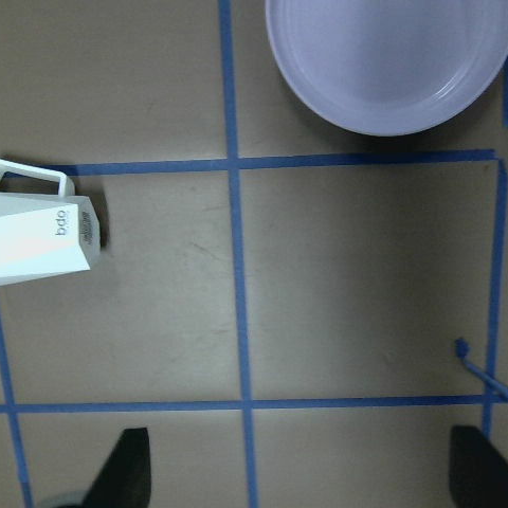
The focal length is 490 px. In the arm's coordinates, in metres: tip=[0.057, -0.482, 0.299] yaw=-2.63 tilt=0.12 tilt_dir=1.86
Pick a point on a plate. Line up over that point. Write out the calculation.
Plate: at (384, 68)
Where the gripper would land: (286, 243)
Gap right in the image ≈ 0.083 m
Gap up in the image ≈ 0.153 m
Image right, in the arm's axes = (cos(yaw), sin(yaw)) = (cos(-2.63), sin(-2.63)) = (-0.872, -0.490)
Image up, in the arm's axes = (-sin(yaw), cos(yaw)) = (0.490, -0.872)
Move = gap right · image right + gap up · image up = 0.083 · (-0.872, -0.490) + 0.153 · (0.490, -0.872) = (0.003, -0.174) m
New position = tip + move = (0.057, -0.482) + (0.003, -0.174) = (0.060, -0.656) m
Distance to move = √(0.003² + (-0.174)²) = 0.174 m
Lined up already (within 0.02 m)? 0.174 ≥ 0.02, so no
